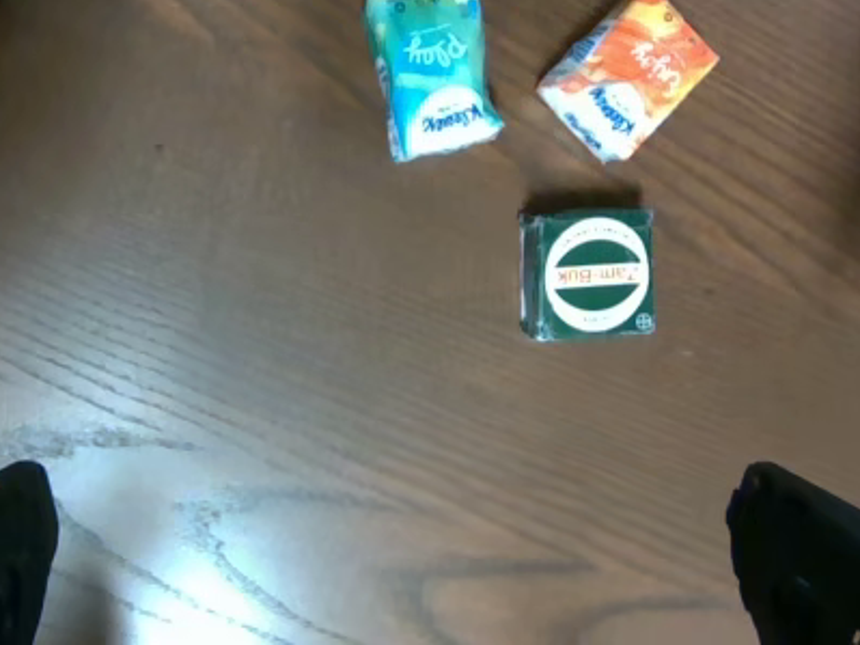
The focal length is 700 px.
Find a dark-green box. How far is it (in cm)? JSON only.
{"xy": [585, 246], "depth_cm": 34.0}
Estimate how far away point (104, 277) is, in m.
0.325
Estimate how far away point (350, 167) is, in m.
0.343
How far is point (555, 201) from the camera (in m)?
0.363
